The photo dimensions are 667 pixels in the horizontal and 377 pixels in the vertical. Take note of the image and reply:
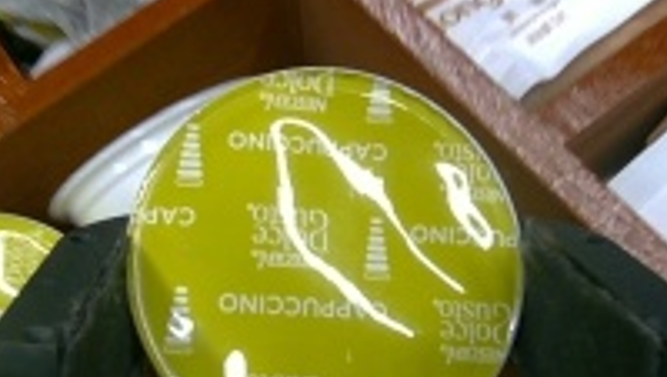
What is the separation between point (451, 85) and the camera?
0.415ft

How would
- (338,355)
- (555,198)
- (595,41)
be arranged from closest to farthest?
(338,355) → (555,198) → (595,41)

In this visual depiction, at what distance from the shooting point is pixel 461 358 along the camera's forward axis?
0.087 metres

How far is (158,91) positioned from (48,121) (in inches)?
0.91

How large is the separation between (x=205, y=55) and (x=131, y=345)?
2.99 inches

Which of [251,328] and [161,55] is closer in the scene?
[251,328]

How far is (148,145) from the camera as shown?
0.125 meters

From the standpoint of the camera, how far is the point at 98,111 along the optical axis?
0.137 m

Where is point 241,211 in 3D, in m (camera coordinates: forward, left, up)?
(0.085, 0.011, -0.003)

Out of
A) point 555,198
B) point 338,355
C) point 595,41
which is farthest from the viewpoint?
point 595,41

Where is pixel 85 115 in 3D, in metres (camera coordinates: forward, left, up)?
(0.135, 0.047, 0.014)

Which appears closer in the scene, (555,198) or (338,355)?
(338,355)

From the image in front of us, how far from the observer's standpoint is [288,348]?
0.084 m

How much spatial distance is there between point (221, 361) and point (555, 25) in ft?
0.330

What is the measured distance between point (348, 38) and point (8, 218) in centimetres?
7.5

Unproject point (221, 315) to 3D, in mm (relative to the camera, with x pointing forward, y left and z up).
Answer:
(85, 13, -15)

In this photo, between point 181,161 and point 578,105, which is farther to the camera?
point 578,105

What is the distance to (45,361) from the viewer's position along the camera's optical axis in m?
0.064

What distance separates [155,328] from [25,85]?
69 millimetres

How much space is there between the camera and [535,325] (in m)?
0.090

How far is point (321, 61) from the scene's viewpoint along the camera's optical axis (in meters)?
0.163

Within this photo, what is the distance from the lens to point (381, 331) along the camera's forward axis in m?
0.085

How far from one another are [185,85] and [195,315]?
2.91 inches
